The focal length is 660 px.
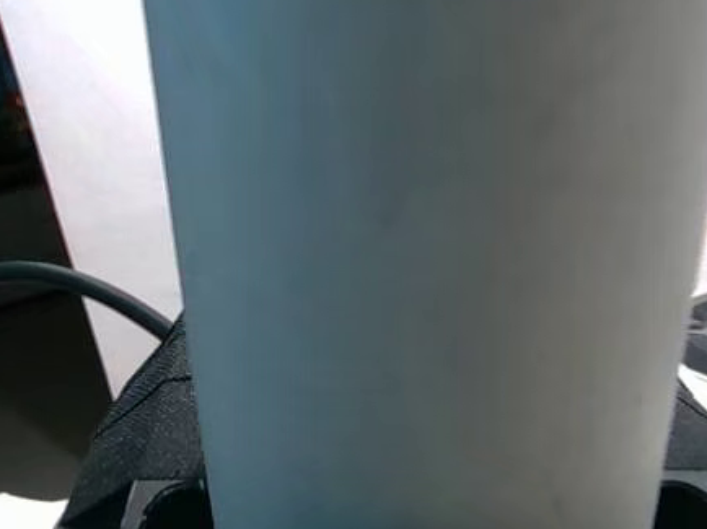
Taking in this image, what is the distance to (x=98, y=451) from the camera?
0.217 feet

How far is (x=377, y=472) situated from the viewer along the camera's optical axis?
5.5 centimetres

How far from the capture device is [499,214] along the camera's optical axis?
0.043 m

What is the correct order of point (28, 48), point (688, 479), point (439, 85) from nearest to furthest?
point (439, 85)
point (688, 479)
point (28, 48)

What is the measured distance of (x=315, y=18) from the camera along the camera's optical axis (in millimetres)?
39

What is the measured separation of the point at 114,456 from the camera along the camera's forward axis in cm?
6.6

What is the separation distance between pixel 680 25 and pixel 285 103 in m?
0.026

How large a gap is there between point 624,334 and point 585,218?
1.1cm

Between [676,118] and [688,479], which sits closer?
[676,118]

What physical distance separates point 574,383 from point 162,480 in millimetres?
39

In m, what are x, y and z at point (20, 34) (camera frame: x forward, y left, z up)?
(0.771, 0.416, 0.287)

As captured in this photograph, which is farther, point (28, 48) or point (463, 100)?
point (28, 48)

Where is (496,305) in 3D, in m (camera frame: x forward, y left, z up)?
(0.046, -0.010, -0.003)

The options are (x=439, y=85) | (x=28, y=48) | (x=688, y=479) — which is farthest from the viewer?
(x=28, y=48)

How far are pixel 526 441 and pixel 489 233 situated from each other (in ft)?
0.060

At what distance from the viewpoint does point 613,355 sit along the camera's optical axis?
0.165 ft

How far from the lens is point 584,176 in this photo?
0.043 metres

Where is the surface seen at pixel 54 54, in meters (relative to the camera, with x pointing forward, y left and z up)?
(0.787, 0.379, 0.267)

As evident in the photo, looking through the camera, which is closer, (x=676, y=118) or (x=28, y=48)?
(x=676, y=118)

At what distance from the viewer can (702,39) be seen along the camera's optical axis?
0.140ft

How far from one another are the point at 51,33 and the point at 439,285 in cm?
88.1

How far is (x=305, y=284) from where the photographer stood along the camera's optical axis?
48 millimetres

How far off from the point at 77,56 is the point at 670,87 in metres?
0.878
